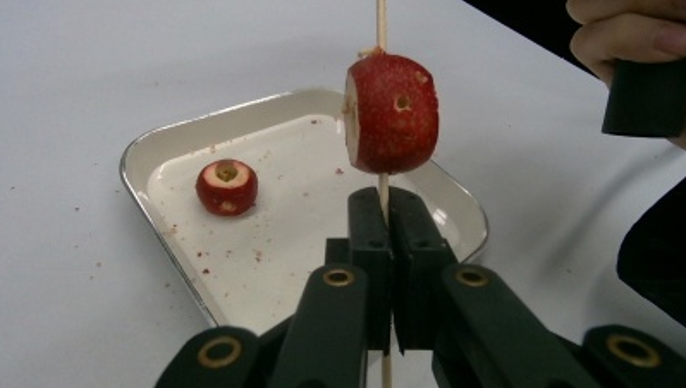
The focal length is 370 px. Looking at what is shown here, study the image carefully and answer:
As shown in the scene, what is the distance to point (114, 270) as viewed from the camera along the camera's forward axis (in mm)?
158

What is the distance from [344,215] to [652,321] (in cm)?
17.8

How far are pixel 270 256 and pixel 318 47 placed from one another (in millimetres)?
226

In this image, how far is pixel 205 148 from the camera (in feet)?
0.701

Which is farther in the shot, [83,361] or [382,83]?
[83,361]

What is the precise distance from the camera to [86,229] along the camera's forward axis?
16.8 cm

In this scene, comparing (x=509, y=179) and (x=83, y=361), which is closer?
(x=83, y=361)

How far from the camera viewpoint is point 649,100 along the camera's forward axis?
0.133 meters

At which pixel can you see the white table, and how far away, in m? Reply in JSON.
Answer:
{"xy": [62, 60], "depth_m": 0.244}

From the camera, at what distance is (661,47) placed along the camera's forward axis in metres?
0.123

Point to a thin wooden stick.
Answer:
[379, 18]

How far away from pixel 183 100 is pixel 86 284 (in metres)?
0.135

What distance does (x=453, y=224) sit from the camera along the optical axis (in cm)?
21.6

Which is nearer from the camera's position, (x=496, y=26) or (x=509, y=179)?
(x=509, y=179)

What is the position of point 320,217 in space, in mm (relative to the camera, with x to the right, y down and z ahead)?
(-12, 12, 198)

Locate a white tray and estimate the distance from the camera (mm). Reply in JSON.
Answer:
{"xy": [150, 146], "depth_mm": 191}

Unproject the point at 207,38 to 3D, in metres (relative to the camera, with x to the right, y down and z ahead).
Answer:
(-0.111, -0.127, 0.302)

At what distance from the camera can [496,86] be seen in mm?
358

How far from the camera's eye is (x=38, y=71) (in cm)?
23.3

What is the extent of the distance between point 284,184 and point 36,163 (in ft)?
0.410
